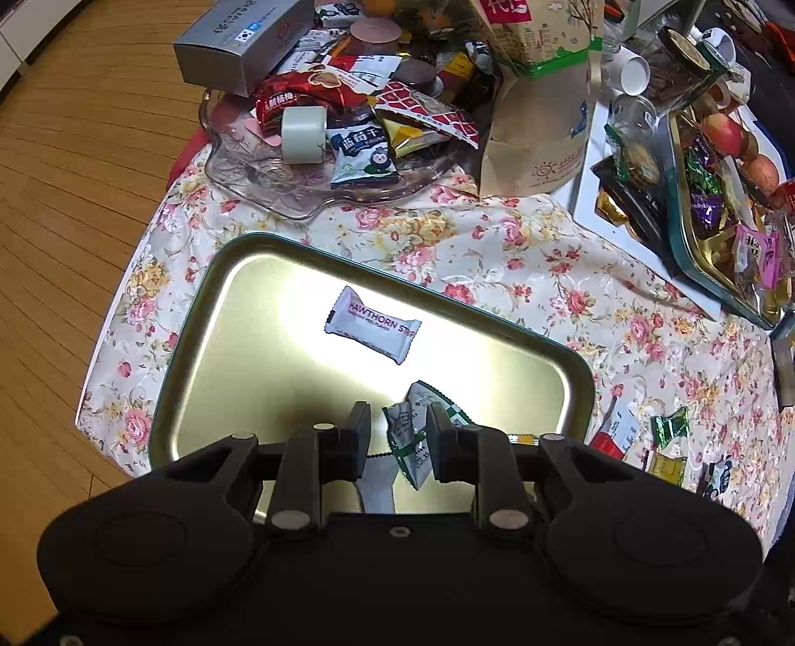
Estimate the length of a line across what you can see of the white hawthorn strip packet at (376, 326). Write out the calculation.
Real span ≈ 6.1 cm
Edges: (333, 307), (411, 342)
Span in pixels = sqrt((411 - 333)^2 + (342 - 307)^2) = 85 px
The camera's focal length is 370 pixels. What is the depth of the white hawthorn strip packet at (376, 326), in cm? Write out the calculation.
Depth = focal length * real span / span in pixels = 370 * 6.1 / 85 = 26.6 cm
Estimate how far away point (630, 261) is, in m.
0.287
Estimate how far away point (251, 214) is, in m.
0.258
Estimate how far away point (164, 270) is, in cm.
24.4
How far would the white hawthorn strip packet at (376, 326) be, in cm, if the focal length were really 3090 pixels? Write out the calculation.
Depth = focal length * real span / span in pixels = 3090 * 6.1 / 85 = 221.8 cm
